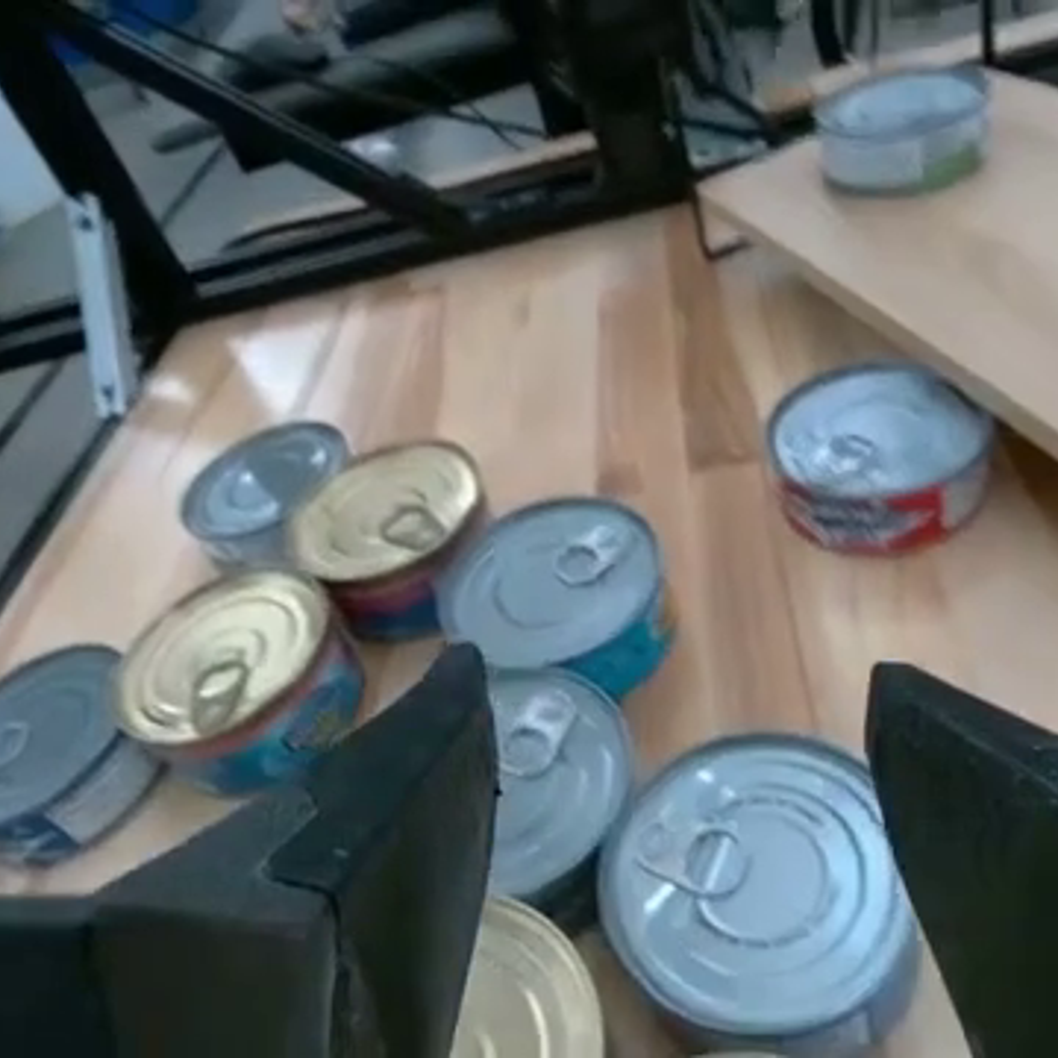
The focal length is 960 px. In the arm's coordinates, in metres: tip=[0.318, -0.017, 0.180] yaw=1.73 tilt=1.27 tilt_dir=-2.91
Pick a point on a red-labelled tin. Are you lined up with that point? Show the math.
Red-labelled tin: pixel (877, 456)
Where the gripper would land, going straight down: below the image
Offset right in the image ≈ 0.064 m
Offset up in the image ≈ 0.230 m
Image right, in the arm's axes = (cos(yaw), sin(yaw)) = (cos(1.73), sin(1.73)) = (-0.159, 0.987)
Image up, in the arm's axes = (-sin(yaw), cos(yaw)) = (-0.987, -0.159)
Move = offset right × image right + offset up × image up = 0.064 × (-0.159, 0.987) + 0.230 × (-0.987, -0.159) = (-0.237, 0.027) m
Target = tip + move = (0.318, -0.017) + (-0.237, 0.027) = (0.081, 0.010) m
Length of the move = √((-0.237)² + 0.027²) = 0.239 m
Lined up (within 0.02 m)? 0.239 ≥ 0.02, so no
